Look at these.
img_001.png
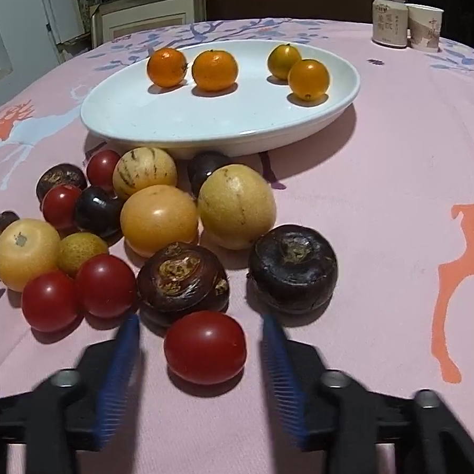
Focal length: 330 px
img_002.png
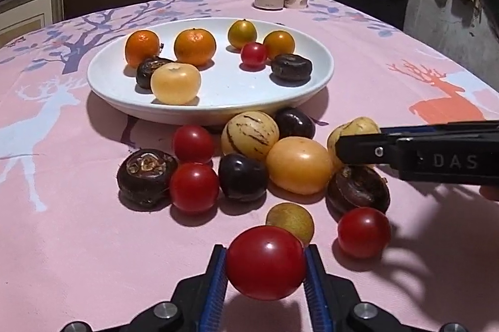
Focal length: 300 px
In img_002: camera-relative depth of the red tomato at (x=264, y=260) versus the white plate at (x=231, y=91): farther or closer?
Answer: Closer.
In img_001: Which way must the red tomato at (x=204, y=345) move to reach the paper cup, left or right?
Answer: Right.
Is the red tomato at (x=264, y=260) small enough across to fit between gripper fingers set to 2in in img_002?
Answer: Yes.
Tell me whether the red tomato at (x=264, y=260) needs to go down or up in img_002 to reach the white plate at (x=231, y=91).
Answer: Up.
